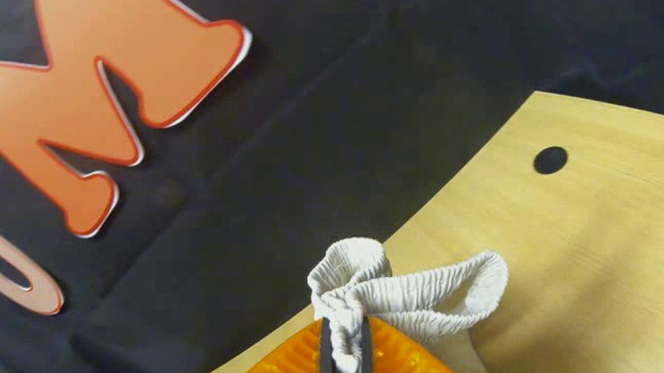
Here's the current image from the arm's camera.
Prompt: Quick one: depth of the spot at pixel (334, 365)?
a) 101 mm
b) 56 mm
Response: a

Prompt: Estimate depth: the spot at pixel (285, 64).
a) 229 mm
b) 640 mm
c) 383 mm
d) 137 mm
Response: c

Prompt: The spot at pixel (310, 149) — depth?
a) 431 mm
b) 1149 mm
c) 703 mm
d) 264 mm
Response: a

